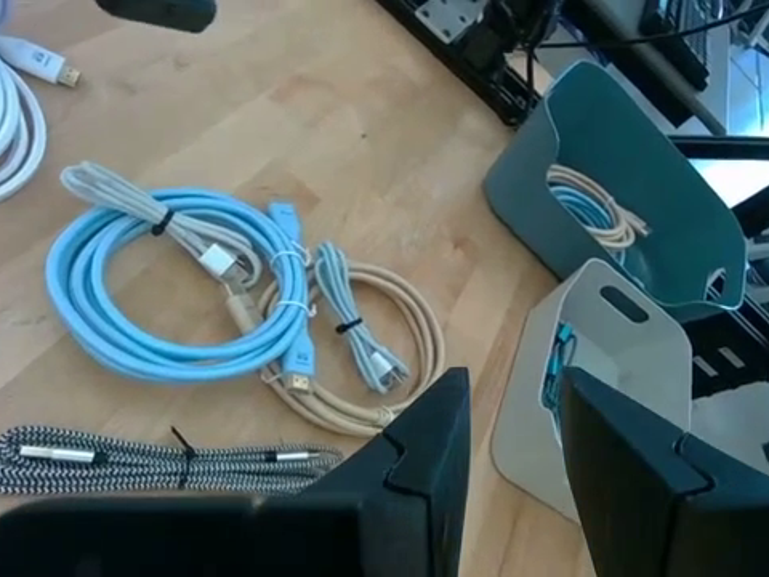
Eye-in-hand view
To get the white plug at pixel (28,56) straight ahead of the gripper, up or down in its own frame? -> Up.
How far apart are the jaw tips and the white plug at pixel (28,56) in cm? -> Roughly 38.5 centimetres.
